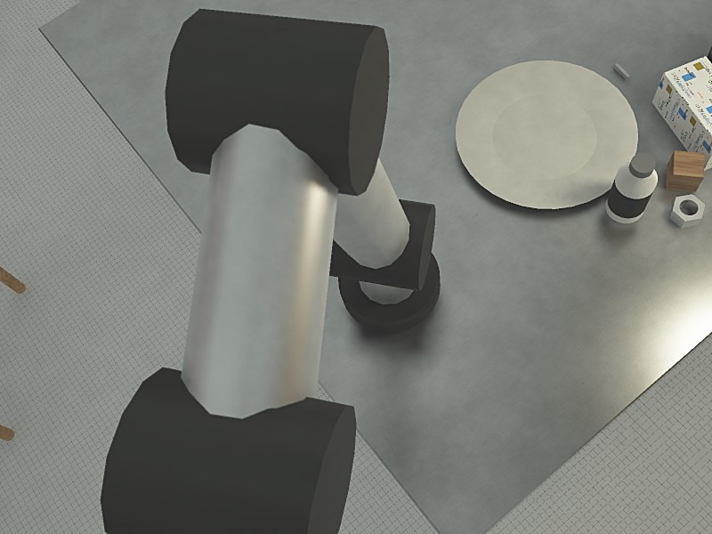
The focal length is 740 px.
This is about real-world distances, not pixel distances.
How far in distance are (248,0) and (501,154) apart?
1.778 feet

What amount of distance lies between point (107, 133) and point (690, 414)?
5.428 ft

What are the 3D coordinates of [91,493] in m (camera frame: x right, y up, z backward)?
(-0.596, -0.510, -1.663)

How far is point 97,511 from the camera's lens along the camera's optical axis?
1.645 metres

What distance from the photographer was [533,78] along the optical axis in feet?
3.752

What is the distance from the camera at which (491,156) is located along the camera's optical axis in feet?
3.609

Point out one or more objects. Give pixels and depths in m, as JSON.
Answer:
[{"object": "nut", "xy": [690, 204], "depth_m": 1.026}, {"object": "block", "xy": [684, 171], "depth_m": 1.015}, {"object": "bottle", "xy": [632, 189], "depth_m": 0.962}, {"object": "plate", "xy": [546, 133], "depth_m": 1.108}]

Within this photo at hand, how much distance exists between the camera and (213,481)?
1.257 feet

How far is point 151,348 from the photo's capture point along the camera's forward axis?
1.793 m

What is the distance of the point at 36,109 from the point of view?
7.059ft

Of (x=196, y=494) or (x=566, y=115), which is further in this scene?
(x=566, y=115)

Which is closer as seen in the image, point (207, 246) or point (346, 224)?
point (207, 246)

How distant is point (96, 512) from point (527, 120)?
1.250 meters

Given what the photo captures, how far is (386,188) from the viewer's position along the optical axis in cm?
66.5

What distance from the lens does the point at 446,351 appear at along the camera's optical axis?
39.03 inches

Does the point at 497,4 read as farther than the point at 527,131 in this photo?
Yes

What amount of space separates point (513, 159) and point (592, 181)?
0.118m

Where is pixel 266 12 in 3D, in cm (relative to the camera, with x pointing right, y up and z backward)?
(-15.5, 44.3, -128.3)
